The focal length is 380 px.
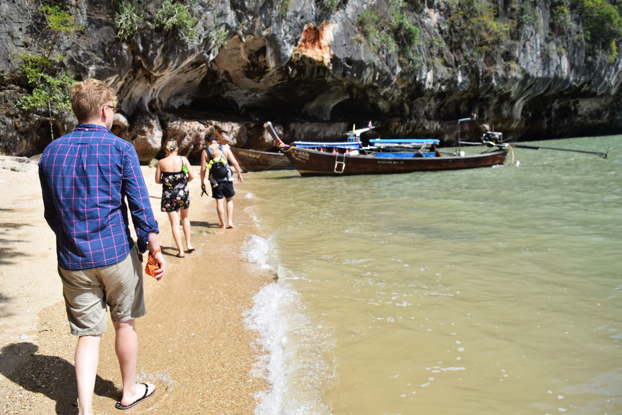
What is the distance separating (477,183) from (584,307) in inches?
331

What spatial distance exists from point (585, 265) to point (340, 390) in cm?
371

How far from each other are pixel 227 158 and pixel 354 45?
13051 mm

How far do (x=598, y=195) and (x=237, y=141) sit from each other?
13.9m

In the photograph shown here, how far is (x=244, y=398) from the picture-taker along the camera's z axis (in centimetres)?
240

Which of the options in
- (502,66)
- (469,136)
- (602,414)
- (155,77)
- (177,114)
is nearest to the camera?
(602,414)

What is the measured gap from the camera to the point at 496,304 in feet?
11.8

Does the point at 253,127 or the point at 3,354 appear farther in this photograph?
the point at 253,127

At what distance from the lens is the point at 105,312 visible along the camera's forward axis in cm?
204

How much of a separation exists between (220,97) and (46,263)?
15794 millimetres

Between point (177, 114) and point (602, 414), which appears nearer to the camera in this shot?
point (602, 414)

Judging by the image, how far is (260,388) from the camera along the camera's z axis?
2.51 m

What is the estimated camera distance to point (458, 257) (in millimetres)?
4852

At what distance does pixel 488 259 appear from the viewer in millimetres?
4766

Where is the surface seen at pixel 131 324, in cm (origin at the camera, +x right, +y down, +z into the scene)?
(-101, 66, 213)

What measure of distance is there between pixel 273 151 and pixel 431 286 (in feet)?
54.1

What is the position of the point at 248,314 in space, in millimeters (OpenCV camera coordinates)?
(-584, 995, 3512)

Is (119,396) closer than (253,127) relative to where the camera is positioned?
Yes

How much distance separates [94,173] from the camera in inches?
74.1

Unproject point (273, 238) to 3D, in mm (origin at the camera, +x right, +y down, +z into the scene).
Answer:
(-593, 497, 6039)

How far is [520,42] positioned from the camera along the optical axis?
25484 mm

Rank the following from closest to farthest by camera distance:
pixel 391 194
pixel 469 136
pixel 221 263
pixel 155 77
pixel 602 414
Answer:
pixel 602 414 → pixel 221 263 → pixel 391 194 → pixel 155 77 → pixel 469 136

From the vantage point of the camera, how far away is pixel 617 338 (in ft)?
9.95
